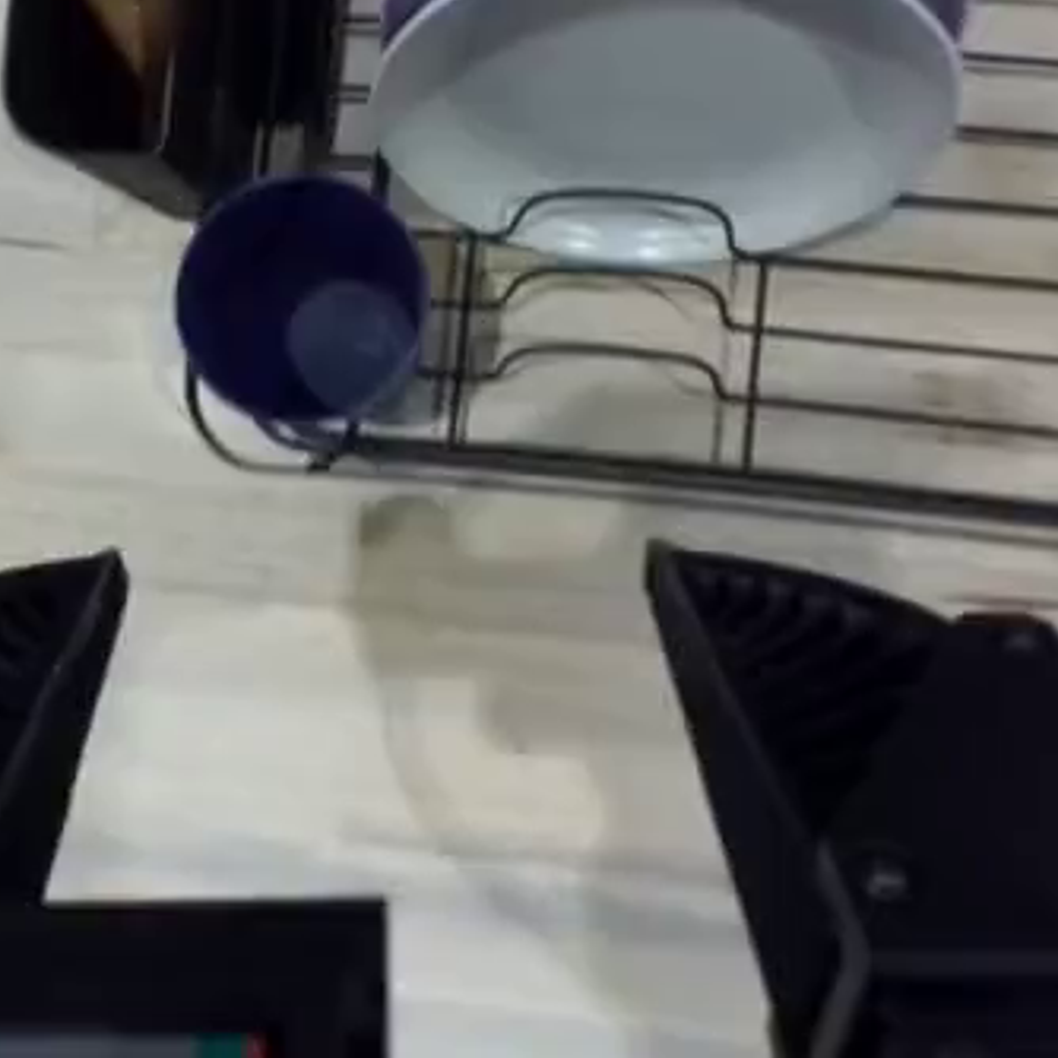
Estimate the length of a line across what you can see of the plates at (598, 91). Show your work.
Physical size ≈ 17.0 cm
Edge pixels: (372, 91), (958, 91)
Apparent size = 958 − 372 = 586 px
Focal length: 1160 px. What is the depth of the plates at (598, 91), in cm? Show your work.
Distance = focal length × physical size ÷ apparent size = 1160 × 17.0 ÷ 586 = 33.7 cm
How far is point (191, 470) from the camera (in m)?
0.468
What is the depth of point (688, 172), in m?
0.408
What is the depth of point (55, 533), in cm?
47.3
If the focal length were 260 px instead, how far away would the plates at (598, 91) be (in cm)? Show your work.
Distance = focal length × physical size ÷ apparent size = 260 × 17.0 ÷ 586 = 7.5 cm
